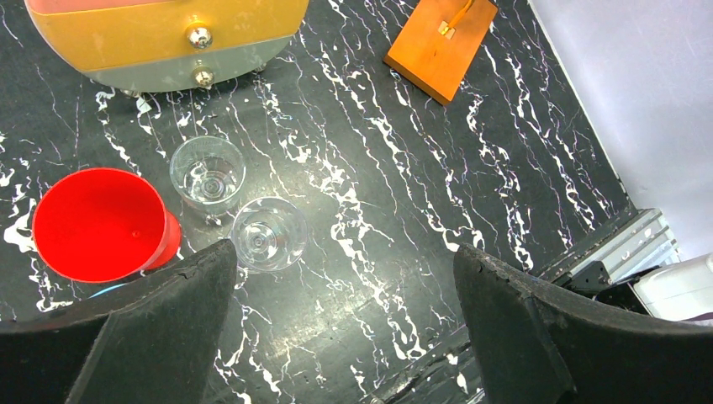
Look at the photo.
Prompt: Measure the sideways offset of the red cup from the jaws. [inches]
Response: left: 8.7 inches

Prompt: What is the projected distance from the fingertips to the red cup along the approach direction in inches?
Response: 4.4 inches

